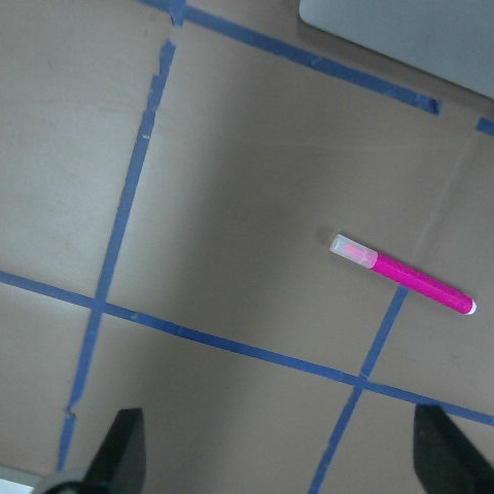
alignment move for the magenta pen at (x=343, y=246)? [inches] 3.1 inches to the right; 1.3 inches up.
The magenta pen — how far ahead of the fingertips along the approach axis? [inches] Approx. 10.3 inches.
